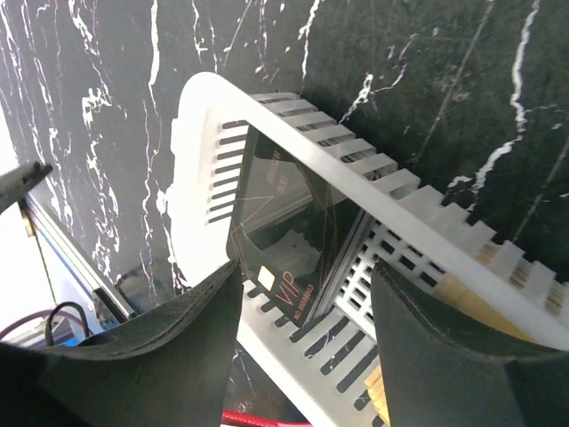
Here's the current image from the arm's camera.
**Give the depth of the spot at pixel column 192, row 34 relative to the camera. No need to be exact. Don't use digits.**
Seven inches.

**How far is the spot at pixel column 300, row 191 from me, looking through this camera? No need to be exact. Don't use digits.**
Six inches.

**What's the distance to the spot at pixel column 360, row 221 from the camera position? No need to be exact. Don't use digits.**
Five inches.

